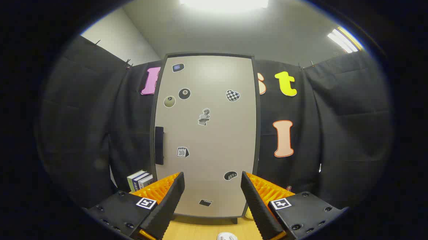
Operator: Camera distance of point (246, 78)?
Robot: 0.401 metres
Operator: How far away from the viewer does point (264, 161) sit?
Robot: 0.754 metres
Operator: Point (194, 108) vs point (295, 183): is the first one farther from the camera? Answer yes or no.
Robot: no
